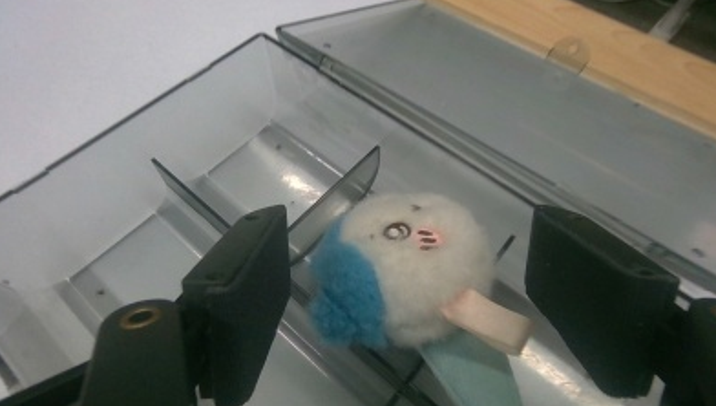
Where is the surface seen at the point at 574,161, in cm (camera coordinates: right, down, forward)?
(9.9, -1.9, 17.9)

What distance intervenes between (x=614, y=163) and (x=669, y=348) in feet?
0.455

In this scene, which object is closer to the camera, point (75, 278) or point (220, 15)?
point (75, 278)

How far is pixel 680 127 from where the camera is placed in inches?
7.41

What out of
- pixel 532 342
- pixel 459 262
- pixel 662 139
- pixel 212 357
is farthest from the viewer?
pixel 662 139

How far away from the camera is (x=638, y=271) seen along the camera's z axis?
67 millimetres

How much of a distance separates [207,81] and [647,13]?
173.9 centimetres

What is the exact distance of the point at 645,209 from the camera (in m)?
0.169

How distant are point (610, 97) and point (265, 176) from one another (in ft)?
0.579

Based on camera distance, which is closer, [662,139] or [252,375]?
[252,375]

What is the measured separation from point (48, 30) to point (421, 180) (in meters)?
0.232

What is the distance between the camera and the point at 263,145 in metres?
0.183

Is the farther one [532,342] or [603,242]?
[532,342]

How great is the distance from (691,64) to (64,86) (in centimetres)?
36.1

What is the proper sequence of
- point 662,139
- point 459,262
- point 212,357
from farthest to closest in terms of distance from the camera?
point 662,139 > point 459,262 > point 212,357

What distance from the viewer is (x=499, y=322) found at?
97mm

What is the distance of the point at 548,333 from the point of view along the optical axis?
138mm

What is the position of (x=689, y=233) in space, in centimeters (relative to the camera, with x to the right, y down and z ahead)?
(14.0, 1.3, 16.3)

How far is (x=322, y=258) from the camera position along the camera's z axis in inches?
4.43

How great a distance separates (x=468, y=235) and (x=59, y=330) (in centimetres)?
14.3

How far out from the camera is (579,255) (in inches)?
3.05

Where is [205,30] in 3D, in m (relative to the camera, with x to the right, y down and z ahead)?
(-0.089, -0.101, 0.233)

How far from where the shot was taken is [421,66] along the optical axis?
21.3 centimetres
